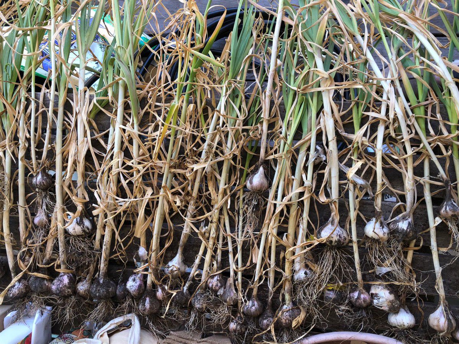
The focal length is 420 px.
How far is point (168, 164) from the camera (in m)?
0.744
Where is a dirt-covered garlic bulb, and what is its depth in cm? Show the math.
Pixel: (384, 298)
Endpoints: (371, 287), (398, 310)
Size in pixels = sqrt((398 - 371)^2 + (310 - 287)^2) = 35 px
Actual size ≈ 5.9 cm
Depth = focal length * actual size / size in pixels = 420 * 5.9 / 35 = 70.8 cm
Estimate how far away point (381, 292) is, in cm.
70.4
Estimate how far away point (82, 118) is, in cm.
77.1
